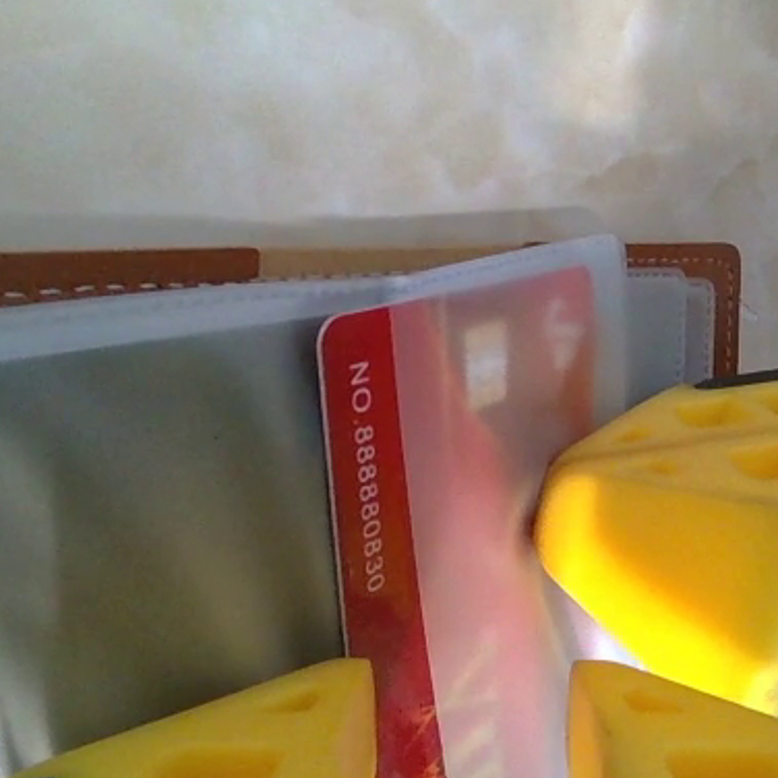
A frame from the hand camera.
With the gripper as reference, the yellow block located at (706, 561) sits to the right.
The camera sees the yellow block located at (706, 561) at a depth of 9.9 centimetres.
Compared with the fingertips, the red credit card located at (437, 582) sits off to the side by 0.4 centimetres left.
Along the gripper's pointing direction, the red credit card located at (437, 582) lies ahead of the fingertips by 1.5 centimetres.
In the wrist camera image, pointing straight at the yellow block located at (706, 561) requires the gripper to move up.
